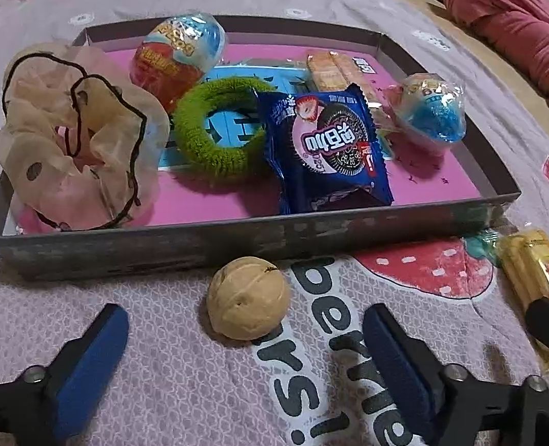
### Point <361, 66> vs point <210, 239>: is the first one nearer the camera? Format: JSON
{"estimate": false}

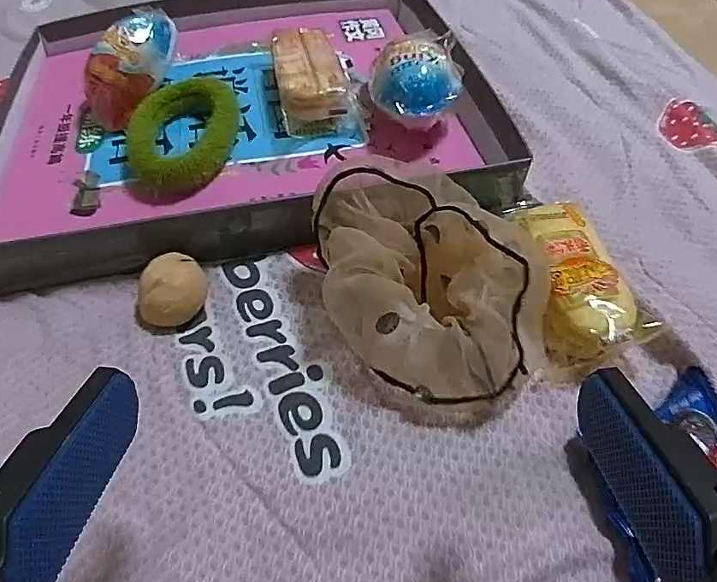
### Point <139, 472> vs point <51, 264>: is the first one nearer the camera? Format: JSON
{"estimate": true}

